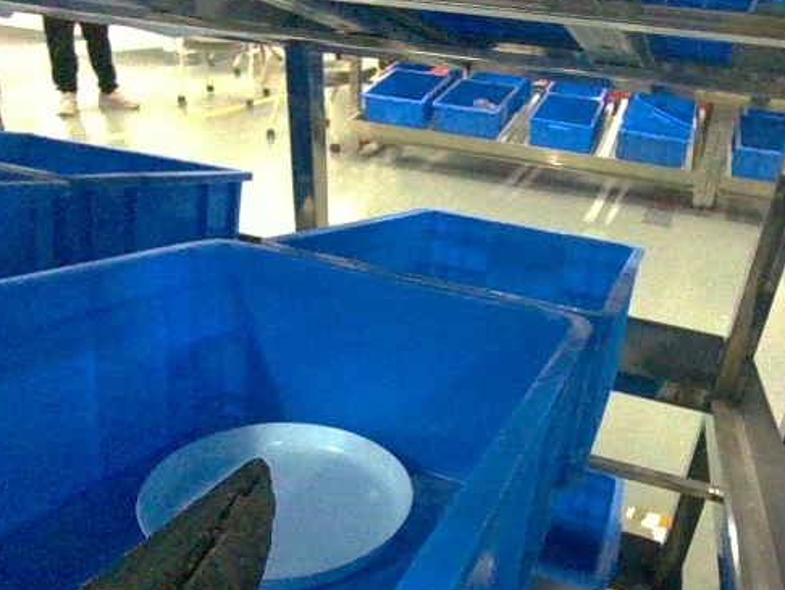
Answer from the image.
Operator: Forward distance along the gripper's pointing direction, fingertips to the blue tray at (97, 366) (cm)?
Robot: 29.9
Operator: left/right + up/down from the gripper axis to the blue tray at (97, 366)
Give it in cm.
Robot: 27.9 to the left, 17.0 down
